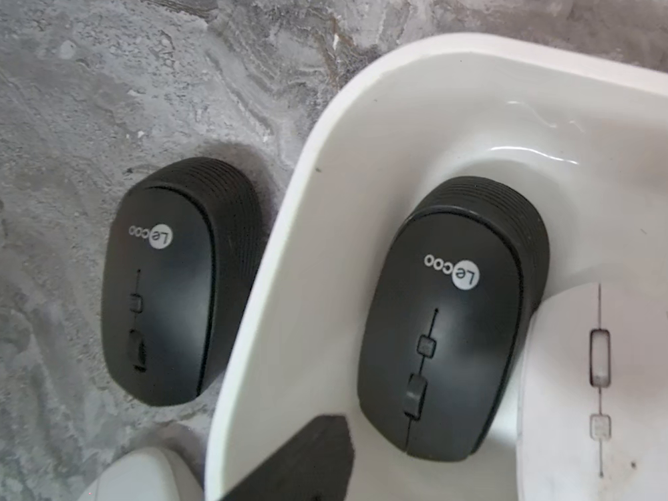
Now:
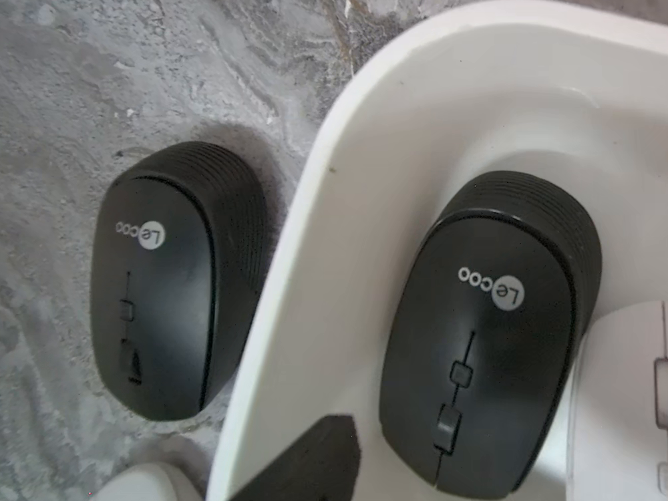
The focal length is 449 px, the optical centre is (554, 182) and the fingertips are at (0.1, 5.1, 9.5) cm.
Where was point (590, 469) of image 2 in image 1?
[535, 425]
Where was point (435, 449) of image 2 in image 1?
[405, 415]
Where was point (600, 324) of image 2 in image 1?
[547, 303]
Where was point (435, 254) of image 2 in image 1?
[405, 245]
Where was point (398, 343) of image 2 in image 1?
[374, 322]
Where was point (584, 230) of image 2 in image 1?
[531, 223]
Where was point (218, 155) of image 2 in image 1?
[220, 168]
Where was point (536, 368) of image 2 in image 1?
[490, 341]
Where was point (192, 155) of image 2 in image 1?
[197, 168]
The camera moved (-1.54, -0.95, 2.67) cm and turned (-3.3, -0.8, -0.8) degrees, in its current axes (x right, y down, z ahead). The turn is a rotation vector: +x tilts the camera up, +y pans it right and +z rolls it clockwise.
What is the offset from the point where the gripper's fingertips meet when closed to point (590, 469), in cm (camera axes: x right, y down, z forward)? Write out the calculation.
Match in image 1: (535, 425)
Lens distortion: small
Without the rotation = (535, 425) rotated by (3.3, 0.8, 0.8) degrees = (539, 392)
Shift in y = 392 - 469 = -77 px
Pixels from centre = 392 - 182 = 210 px
Depth = (focal length × move down - pixels from centre × move ahead) / shift = (449 × (-0.95) - 210 × 2.67) / (-77) = (-426.55 - 560.7) / (-77) = -987.25 / (-77) = 12.8 cm
Right of the camera ≈ 1.0 cm
Down from the camera ≈ 7.7 cm
Offset = (right, down, depth) - fingertips = (1.0, 7.7, 12.8) - (0.1, 5.1, 9.5) = (0.9, 2.6, 3.3) cm
Between the fingers? no
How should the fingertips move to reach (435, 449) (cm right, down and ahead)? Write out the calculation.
Match in image 1: (405, 415)
Lens distortion: small
Without the rotation = (405, 415) rotated by (3.3, 0.8, 0.8) degrees = (413, 380)
Shift in y = 380 - 449 = -69 px
Pixels from centre = 380 - 182 = 198 px
Depth = (focal length × move down - pixels from centre × move ahead) / shift = (449 × (-0.95) - 198 × 2.67) / (-69) = (-426.55 - 528.66) / (-69) = -955.21 / (-69) = 13.8 cm
Right of the camera ≈ -3.7 cm
Down from the camera ≈ 7.6 cm
Offset = (right, down, depth) - fingertips = (-3.7, 7.6, 13.8) - (0.1, 5.1, 9.5) = (-3.8, 2.5, 4.3) cm
Between the fingers? no
